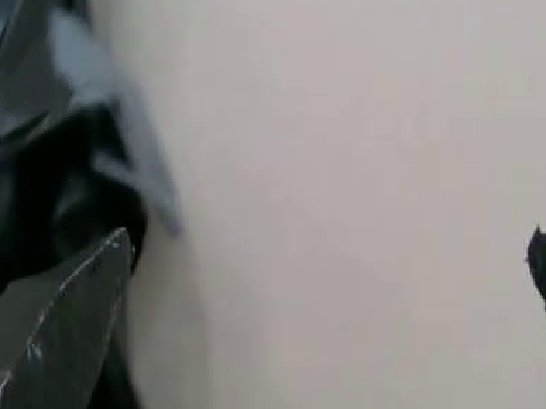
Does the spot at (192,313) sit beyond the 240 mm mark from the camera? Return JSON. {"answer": true}
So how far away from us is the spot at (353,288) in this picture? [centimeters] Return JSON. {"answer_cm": 34.9}
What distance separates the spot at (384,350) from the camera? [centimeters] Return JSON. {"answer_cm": 35.1}
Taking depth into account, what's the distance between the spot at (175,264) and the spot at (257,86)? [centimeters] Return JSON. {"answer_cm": 12.6}
